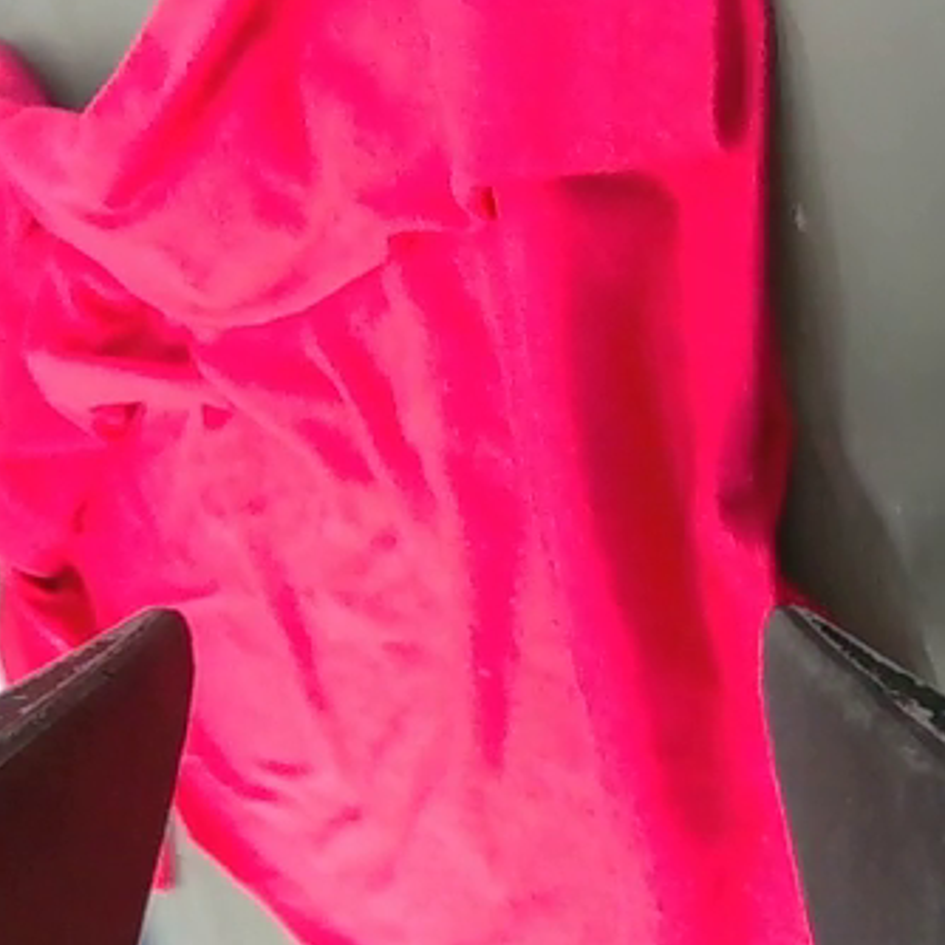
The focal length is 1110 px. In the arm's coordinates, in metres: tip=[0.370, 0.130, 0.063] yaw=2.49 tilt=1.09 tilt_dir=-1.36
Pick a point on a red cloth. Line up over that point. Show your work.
Red cloth: pixel (343, 340)
Going straight down, the gripper lands at: (688, 574)
Offset right in the picture: about -0.113 m
Offset up in the picture: about 0.023 m
Picture right, in the arm's axes = (cos(yaw), sin(yaw)) = (cos(2.49), sin(2.49)) = (-0.795, 0.606)
Picture up, in the arm's axes = (-sin(yaw), cos(yaw)) = (-0.606, -0.795)
Move = offset right * picture right + offset up * picture up = -0.113 * (-0.795, 0.606) + 0.023 * (-0.606, -0.795) = (0.076, -0.087) m
New position = tip + move = (0.370, 0.130) + (0.076, -0.087) = (0.446, 0.043) m
Length of the move = sqrt(0.076^2 + (-0.087)^2) = 0.116 m
Lined up to begin with (within 0.02 m)? 0.116 >= 0.02, so no
